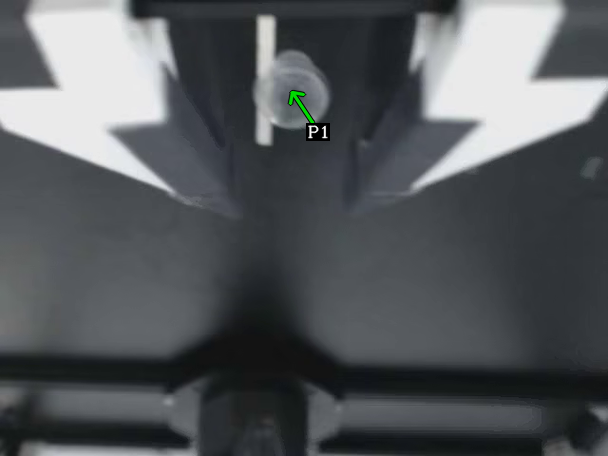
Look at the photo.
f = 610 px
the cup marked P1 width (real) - 4.3 cm
